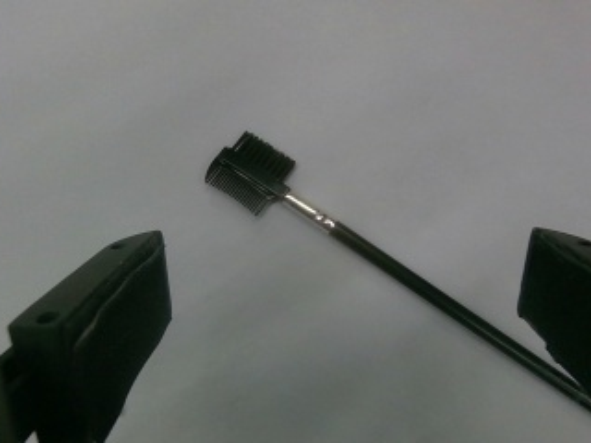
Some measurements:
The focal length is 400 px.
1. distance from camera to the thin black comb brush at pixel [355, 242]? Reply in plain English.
Measured from the camera, the thin black comb brush at pixel [355, 242] is 0.146m away.
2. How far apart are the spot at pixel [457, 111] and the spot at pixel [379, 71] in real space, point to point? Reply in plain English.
The Euclidean distance from the spot at pixel [457, 111] to the spot at pixel [379, 71] measures 0.035m.
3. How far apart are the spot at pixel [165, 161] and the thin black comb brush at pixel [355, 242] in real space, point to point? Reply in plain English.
From the spot at pixel [165, 161] to the thin black comb brush at pixel [355, 242] it is 0.078m.
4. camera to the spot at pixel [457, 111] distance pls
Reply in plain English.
The depth of the spot at pixel [457, 111] is 0.158m.
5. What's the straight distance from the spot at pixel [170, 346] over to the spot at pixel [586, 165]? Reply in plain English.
As the crow flies, the spot at pixel [170, 346] to the spot at pixel [586, 165] is 0.172m.
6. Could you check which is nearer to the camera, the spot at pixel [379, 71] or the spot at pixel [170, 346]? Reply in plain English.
In this photo, of the spot at pixel [379, 71] and the spot at pixel [170, 346], the one closer to the camera is the spot at pixel [170, 346].
